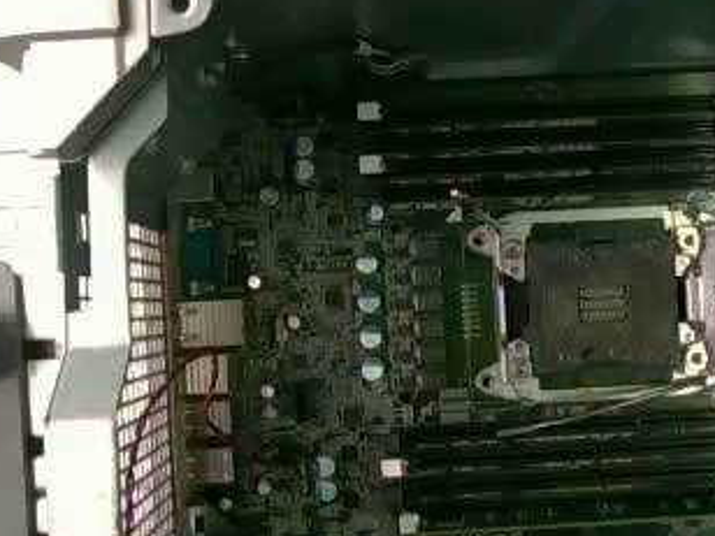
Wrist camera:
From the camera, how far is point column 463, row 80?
About 14.3 in.
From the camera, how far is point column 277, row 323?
About 14.3 in.
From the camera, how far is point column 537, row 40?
About 12.3 in.
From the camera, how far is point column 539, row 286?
About 14.1 in.
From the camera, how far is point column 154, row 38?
About 8.7 in.
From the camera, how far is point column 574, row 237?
About 14.2 in.
